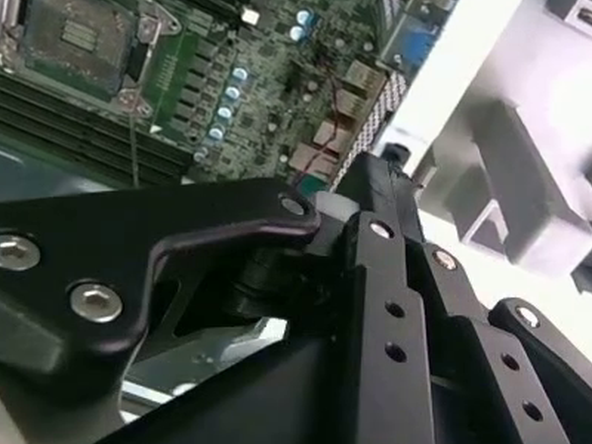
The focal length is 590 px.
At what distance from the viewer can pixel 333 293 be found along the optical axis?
0.343ft

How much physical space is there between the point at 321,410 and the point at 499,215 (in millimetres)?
343

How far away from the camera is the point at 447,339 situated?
4.00 inches

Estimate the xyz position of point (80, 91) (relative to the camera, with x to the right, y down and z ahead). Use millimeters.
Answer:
(-128, -78, 358)

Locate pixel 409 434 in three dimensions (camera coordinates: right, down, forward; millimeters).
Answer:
(14, 25, 69)

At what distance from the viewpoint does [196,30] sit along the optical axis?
334mm

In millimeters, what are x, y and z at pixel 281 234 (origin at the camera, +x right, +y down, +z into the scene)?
(-2, 2, 105)

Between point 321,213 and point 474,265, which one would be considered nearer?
point 321,213

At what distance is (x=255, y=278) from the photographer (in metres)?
0.107

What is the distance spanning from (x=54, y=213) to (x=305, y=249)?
0.148 ft

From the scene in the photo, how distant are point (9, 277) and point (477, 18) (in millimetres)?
150

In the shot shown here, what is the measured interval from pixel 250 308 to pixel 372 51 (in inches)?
9.73

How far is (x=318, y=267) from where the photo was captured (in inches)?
4.39

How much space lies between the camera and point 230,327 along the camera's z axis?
10.8cm

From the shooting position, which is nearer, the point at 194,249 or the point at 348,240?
the point at 194,249

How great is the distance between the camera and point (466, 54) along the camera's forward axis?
177 mm

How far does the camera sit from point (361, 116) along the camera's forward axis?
0.322 meters

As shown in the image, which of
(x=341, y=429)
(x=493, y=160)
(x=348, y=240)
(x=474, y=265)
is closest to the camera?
(x=341, y=429)

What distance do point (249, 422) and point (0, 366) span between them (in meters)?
0.030

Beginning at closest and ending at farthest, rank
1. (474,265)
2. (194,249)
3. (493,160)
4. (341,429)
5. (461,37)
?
(341,429), (194,249), (461,37), (493,160), (474,265)

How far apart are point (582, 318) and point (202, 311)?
0.418 meters

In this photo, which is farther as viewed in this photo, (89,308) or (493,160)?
(493,160)

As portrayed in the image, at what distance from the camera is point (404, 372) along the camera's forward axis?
80 millimetres
